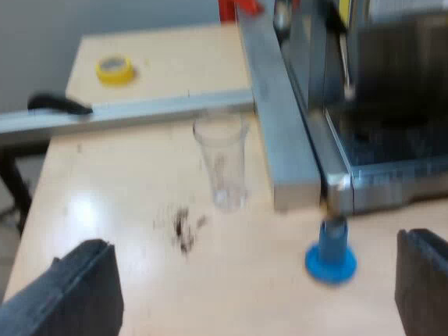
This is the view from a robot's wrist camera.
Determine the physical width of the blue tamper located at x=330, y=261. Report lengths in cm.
4.4cm.
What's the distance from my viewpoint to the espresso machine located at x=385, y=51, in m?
0.523m.
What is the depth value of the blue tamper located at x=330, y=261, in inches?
17.9in.
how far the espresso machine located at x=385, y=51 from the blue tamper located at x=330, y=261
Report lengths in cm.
23.9cm.
